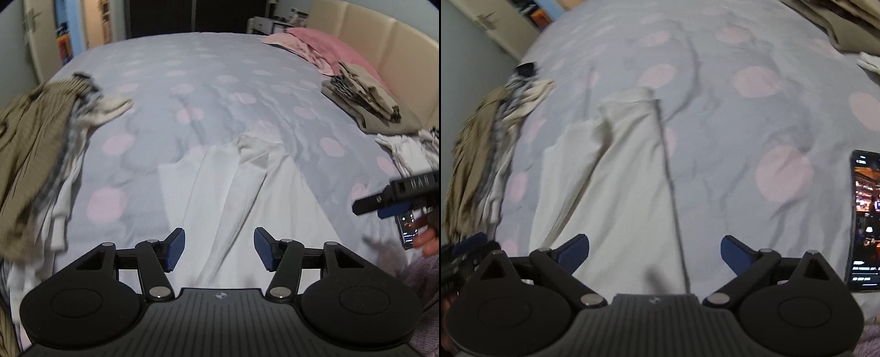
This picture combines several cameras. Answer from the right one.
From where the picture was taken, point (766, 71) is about 0.272 m away.
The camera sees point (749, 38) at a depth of 0.313 m.
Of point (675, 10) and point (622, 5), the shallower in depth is point (675, 10).
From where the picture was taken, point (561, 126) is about 0.401 m away.
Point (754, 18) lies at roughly 0.334 m from the camera.
